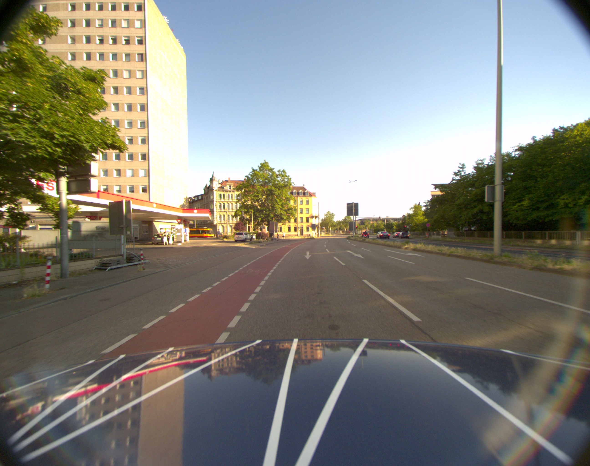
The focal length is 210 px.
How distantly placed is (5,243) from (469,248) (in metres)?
29.4

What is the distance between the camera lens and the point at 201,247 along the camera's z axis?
22.4 meters

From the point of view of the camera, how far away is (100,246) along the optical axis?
34.3 feet

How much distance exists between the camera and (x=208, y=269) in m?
9.89

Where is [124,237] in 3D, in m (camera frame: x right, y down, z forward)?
(-8.00, 0.09, 9.65)

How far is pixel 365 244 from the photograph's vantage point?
24.0 m

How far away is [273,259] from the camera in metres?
12.8

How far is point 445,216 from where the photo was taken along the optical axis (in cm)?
3374

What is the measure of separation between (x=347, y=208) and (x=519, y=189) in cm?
2446

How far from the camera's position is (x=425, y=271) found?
834 centimetres

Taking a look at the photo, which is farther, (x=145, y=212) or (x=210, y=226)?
(x=210, y=226)

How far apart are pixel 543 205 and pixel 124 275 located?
31.8 m

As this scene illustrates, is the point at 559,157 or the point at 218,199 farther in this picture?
the point at 218,199

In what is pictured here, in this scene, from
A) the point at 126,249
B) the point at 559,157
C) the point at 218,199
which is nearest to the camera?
the point at 126,249

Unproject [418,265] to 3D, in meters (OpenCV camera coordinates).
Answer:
(5.64, 1.40, 9.52)

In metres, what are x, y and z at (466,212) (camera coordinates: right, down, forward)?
(21.53, -2.85, 26.22)

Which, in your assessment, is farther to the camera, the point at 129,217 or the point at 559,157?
the point at 559,157

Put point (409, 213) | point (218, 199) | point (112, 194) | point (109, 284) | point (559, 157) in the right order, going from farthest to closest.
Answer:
point (218, 199) > point (409, 213) > point (559, 157) > point (112, 194) > point (109, 284)

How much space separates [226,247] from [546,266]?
21577 mm

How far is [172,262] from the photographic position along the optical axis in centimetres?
1202

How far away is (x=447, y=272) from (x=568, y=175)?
20.6 m

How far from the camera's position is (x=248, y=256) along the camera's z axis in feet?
49.7

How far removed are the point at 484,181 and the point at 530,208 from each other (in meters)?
7.71
